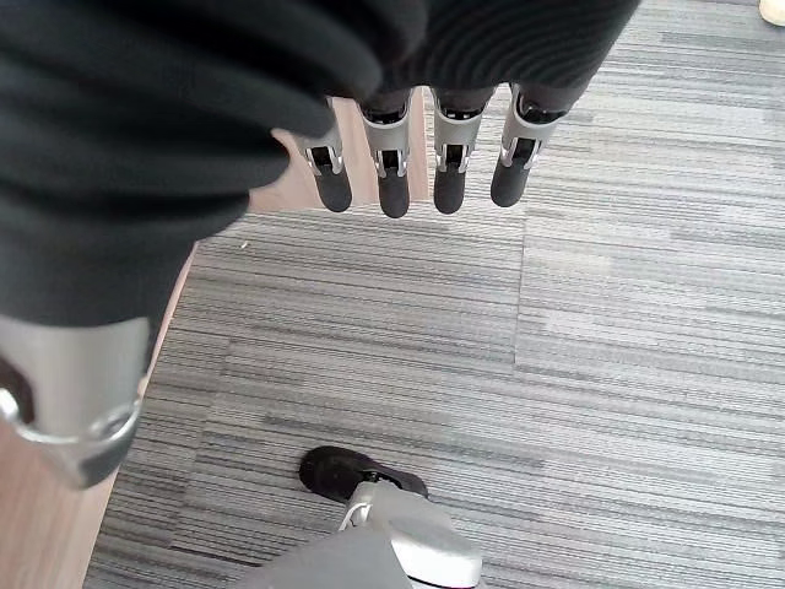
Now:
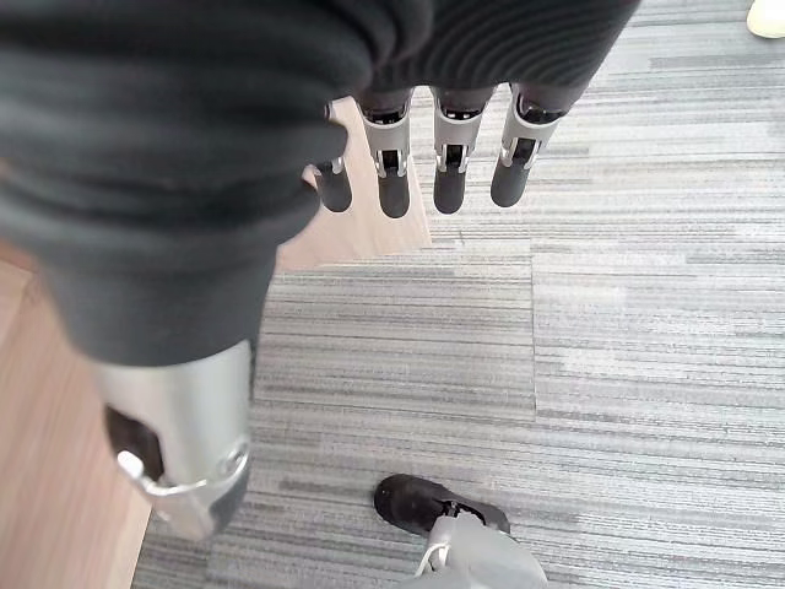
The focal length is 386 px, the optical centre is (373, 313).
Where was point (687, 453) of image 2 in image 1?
[648, 412]
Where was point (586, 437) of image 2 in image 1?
[558, 392]
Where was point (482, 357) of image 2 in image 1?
[468, 312]
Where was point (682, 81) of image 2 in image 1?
[689, 59]
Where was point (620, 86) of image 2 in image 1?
[629, 57]
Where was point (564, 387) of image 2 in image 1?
[543, 345]
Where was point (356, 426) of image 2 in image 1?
[341, 369]
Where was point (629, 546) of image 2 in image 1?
[587, 491]
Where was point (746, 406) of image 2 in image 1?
[707, 374]
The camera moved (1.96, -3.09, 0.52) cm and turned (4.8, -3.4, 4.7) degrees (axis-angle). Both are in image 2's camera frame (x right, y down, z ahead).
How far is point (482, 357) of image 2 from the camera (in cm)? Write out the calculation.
Match in image 1: (468, 312)
Lens distortion: small
Without the rotation = (468, 312) rotated by (-4.8, 3.4, -4.7) degrees = (494, 336)
Disparity in y = 336 - 357 = -21 px
Pixels from centre = 336 - 313 = 23 px
Depth = (focal length × move down - pixels from centre × move ahead) / disparity = (386 × (-3.09) - 23 × 0.52) / (-21) = (-1192.74 - 11.96) / (-21) = -1204.7 / (-21) = 57.4 cm
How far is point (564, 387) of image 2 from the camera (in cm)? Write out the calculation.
Match in image 1: (543, 345)
Lens distortion: small
Without the rotation = (543, 345) rotated by (-4.8, 3.4, -4.7) degrees = (576, 364)
Disparity in y = 364 - 387 = -23 px
Pixels from centre = 364 - 313 = 51 px
Depth = (focal length × move down - pixels from centre × move ahead) / disparity = (386 × (-3.09) - 51 × 0.52) / (-23) = (-1192.74 - 26.52) / (-23) = -1219.26 / (-23) = 53.0 cm
